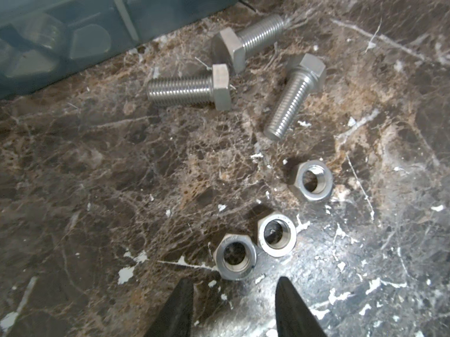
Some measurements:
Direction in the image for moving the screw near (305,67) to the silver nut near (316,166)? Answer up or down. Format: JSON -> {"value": "down"}
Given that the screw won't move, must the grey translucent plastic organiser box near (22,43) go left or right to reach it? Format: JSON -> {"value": "right"}
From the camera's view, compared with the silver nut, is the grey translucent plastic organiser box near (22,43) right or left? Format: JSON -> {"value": "left"}
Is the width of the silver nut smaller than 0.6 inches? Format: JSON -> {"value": false}
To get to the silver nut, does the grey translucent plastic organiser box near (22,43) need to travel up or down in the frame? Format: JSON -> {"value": "down"}
